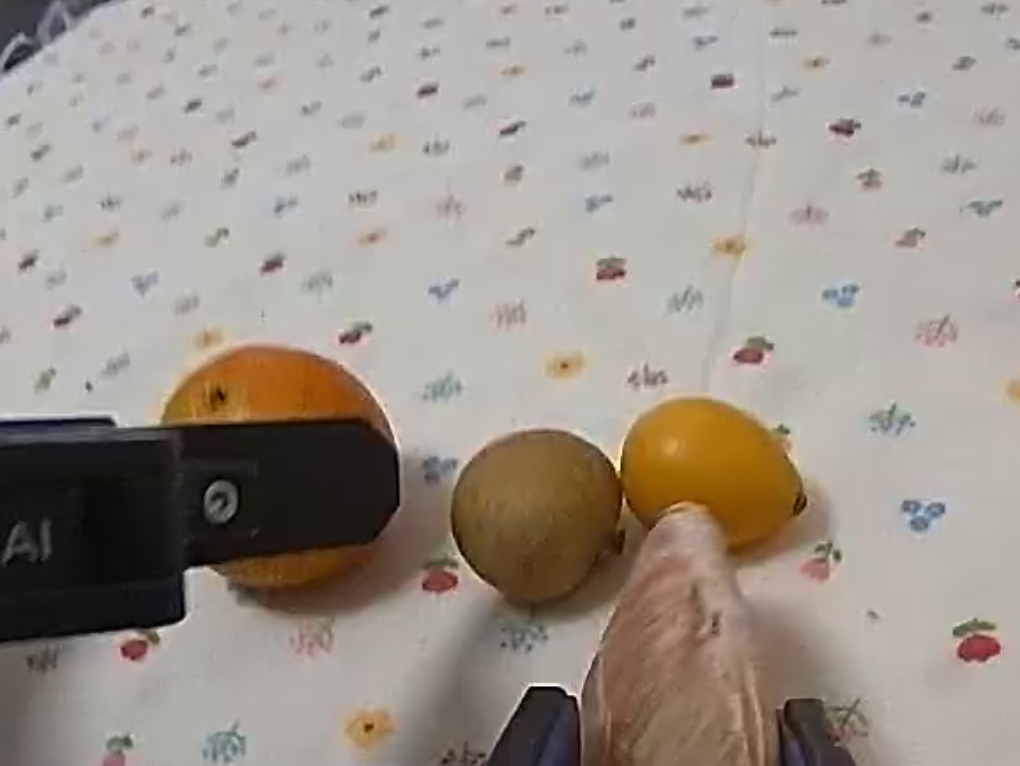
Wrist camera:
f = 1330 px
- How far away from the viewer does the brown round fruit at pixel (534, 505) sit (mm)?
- 201 mm
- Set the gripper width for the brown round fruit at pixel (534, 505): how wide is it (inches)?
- 1.1 in
